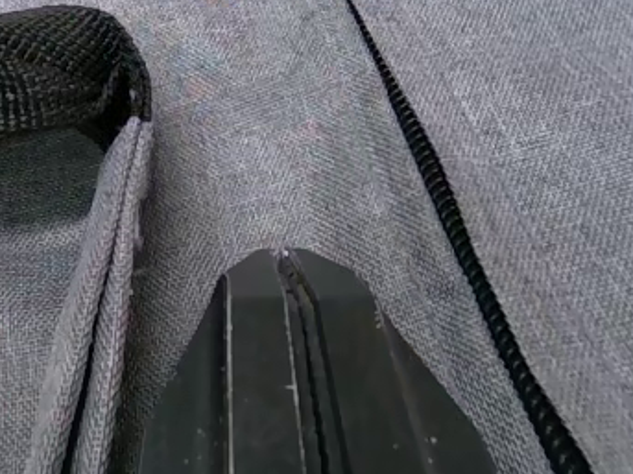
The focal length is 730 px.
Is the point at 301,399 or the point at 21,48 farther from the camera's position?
the point at 21,48

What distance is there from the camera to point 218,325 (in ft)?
0.23

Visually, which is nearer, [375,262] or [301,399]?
[301,399]

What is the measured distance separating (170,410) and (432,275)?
0.138 ft

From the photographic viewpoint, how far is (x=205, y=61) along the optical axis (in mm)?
118

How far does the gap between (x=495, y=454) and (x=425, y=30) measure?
6.8cm

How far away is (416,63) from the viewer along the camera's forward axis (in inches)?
4.54

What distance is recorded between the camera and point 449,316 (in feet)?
0.30

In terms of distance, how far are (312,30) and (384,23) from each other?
1.2 cm

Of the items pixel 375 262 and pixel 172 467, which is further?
pixel 375 262

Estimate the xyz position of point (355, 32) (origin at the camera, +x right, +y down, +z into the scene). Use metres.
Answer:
(0.006, -0.035, 0.122)

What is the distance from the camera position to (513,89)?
0.11 metres

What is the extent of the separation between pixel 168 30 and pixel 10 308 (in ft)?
0.18

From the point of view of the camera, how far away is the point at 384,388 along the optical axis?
0.219ft

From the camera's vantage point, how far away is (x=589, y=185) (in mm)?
102

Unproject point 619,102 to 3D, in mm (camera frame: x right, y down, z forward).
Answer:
(45, -20, 112)

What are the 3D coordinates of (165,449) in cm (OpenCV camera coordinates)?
(-1.3, 1.8, 6.2)

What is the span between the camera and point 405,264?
96 millimetres

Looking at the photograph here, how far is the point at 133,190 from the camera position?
3.79 inches

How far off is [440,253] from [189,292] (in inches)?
1.30

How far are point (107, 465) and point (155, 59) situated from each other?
6.9 centimetres
